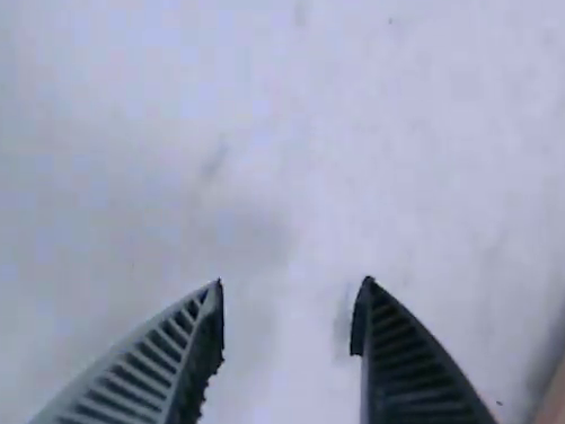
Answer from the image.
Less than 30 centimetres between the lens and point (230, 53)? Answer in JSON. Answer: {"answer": true}
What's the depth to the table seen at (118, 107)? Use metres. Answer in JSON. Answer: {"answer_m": 0.143}
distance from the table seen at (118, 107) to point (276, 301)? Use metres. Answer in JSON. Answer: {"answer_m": 0.071}
